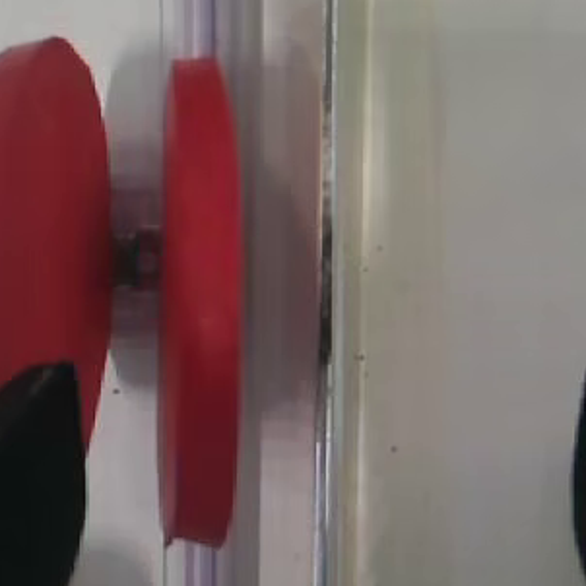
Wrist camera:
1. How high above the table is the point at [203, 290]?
81 mm
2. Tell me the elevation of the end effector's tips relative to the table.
93 mm
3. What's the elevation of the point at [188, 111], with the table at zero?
68 mm
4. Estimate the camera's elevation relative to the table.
211 mm
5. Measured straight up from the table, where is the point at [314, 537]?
0 mm
